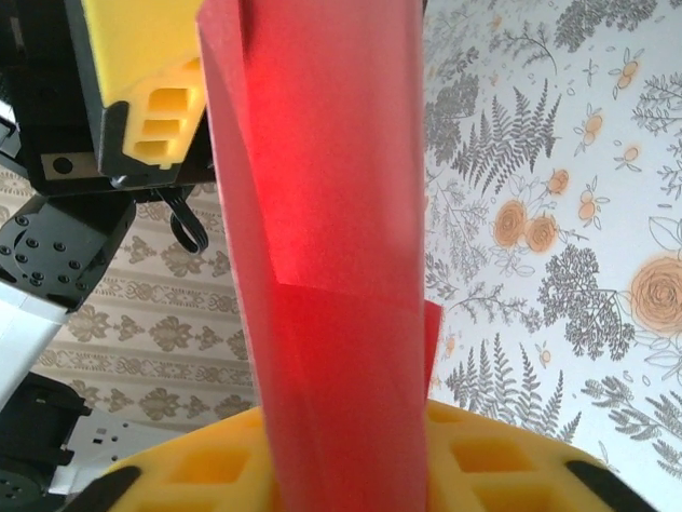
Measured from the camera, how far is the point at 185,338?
2.482ft

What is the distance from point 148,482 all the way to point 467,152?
43.7 centimetres

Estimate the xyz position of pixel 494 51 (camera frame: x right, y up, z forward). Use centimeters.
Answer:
(15.7, 20.9, 42.5)

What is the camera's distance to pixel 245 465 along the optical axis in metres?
0.07

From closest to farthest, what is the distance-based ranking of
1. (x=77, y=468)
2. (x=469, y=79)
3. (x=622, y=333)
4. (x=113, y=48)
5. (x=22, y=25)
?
(x=113, y=48) < (x=22, y=25) < (x=622, y=333) < (x=77, y=468) < (x=469, y=79)

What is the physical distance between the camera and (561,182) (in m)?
0.30

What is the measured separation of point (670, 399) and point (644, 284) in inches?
2.38

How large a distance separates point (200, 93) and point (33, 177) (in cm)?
8.5

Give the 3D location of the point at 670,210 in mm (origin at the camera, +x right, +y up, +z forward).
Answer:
(178, 25, 223)

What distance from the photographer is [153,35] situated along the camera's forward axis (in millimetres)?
96

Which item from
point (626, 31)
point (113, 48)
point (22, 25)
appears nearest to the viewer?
point (113, 48)

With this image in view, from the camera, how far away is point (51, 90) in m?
0.14

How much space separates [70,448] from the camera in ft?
1.23

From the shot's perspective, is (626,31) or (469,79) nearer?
(626,31)

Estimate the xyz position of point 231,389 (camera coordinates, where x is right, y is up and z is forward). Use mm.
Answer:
(-208, -253, 801)

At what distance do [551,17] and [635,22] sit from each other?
93 millimetres

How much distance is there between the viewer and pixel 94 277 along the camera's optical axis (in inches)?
9.94

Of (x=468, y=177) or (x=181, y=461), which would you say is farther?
(x=468, y=177)

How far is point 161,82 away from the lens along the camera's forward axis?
0.10 metres

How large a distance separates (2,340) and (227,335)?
50.6cm

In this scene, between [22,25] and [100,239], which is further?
[100,239]

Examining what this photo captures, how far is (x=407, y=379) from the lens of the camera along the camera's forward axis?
0.185 feet

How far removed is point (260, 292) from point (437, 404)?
0.158ft
